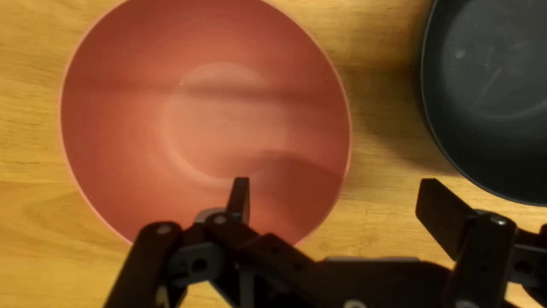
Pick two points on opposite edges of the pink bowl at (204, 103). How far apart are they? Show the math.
Real size ~ 16.9 cm
Edges: (61, 118), (349, 123)
Apparent size = sqrt((349 - 61)**2 + (123 - 118)**2) = 288 px
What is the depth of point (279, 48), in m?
0.20
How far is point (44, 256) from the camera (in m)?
0.29
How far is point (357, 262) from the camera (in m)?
0.10
